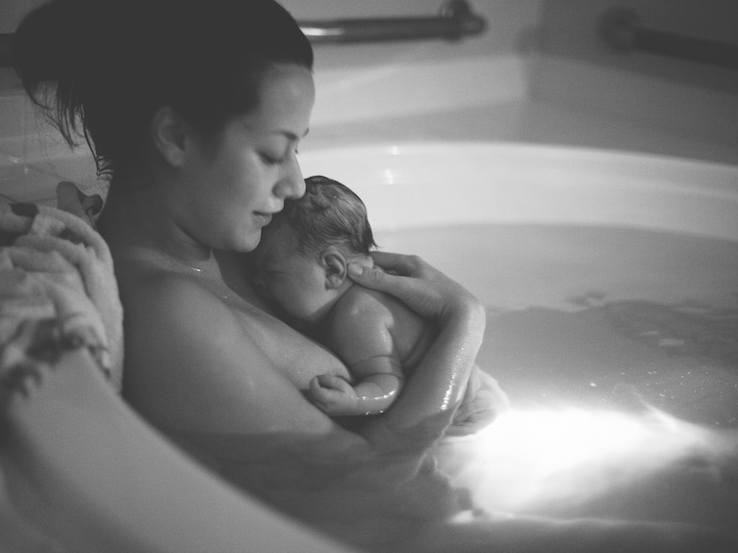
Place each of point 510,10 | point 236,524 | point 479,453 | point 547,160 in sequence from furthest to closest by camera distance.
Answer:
point 510,10 > point 547,160 > point 479,453 > point 236,524

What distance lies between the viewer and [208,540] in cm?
58

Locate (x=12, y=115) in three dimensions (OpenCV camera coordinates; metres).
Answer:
(-0.56, -0.25, 1.34)

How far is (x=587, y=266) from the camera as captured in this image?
5.85 ft

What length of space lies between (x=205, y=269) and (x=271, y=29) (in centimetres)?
31

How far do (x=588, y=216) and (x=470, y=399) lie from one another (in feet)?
3.09

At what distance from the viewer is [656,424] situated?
1.25 metres

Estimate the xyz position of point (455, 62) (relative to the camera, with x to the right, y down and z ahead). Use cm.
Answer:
(26, -64, 257)

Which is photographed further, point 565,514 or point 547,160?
point 547,160

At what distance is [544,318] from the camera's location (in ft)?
5.14

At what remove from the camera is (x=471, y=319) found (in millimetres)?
1174

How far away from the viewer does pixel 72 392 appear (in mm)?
655

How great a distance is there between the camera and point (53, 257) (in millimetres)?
810

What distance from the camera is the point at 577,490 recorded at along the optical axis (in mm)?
1090

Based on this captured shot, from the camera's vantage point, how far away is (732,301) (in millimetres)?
1654

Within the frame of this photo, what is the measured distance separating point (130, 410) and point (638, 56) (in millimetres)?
2242

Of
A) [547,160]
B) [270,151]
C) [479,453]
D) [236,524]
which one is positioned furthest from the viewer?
[547,160]

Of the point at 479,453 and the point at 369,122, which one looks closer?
the point at 479,453

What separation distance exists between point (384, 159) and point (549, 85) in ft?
3.40

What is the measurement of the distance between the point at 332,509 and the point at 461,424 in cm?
28

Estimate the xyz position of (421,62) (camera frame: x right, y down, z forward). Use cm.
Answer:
(15, -62, 248)

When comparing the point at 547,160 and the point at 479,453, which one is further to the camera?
the point at 547,160

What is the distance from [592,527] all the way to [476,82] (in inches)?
74.4
